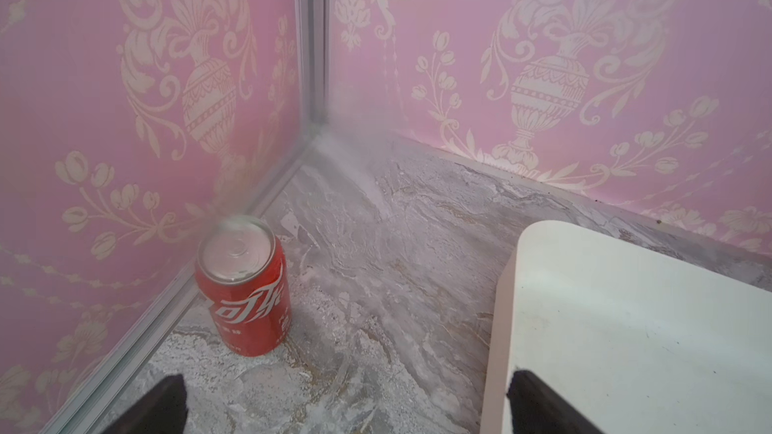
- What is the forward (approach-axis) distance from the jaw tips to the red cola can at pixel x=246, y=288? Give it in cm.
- around 11.0 cm
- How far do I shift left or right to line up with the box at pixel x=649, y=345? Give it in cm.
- 29.3 cm to the right
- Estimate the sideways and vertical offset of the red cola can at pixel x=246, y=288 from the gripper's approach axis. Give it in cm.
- 6.8 cm to the left, 6.1 cm down
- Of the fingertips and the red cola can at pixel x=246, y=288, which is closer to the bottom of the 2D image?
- the fingertips
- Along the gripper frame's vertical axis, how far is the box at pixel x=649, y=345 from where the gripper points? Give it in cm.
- 17.8 cm down
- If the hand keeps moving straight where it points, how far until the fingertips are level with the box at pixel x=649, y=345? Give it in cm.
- around 16.7 cm
